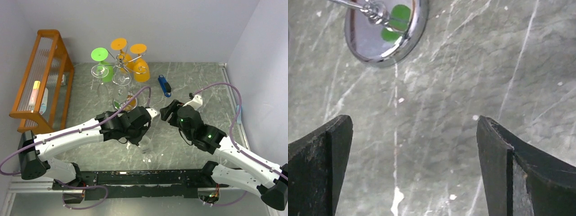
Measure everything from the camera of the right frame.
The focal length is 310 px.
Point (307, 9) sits twenty-two inches from the camera.
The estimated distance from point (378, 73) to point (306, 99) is seven inches.
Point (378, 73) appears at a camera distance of eighteen inches.
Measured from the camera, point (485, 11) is fourteen inches away.
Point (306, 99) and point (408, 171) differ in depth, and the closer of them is point (408, 171).
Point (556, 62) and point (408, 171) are nine inches apart.
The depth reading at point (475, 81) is fourteen inches.
